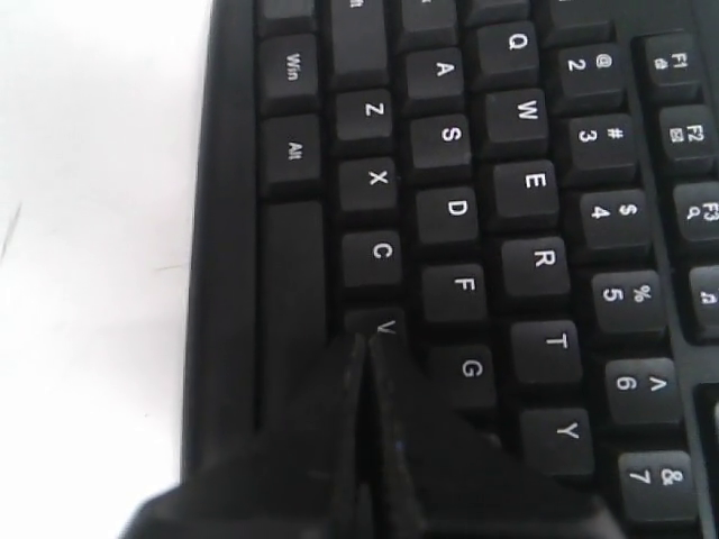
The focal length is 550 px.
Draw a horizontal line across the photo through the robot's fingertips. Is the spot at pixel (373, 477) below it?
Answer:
yes
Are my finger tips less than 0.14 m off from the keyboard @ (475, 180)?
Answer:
yes
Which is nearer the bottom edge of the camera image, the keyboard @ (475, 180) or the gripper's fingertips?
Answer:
the gripper's fingertips
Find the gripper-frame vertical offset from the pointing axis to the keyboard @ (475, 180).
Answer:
up: 0.042 m
